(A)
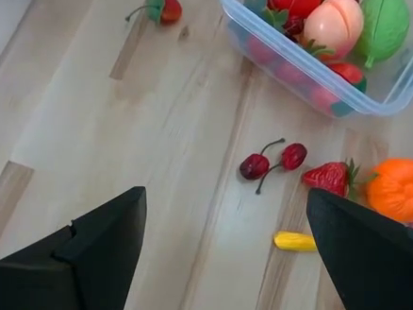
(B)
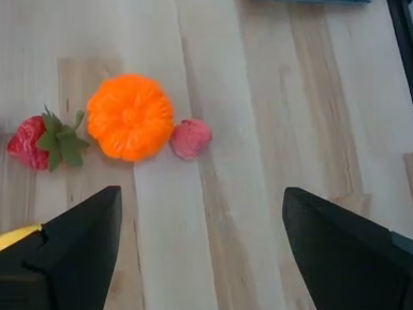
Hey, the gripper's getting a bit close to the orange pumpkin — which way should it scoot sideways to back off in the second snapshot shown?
Right.

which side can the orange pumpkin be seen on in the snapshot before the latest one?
Right.

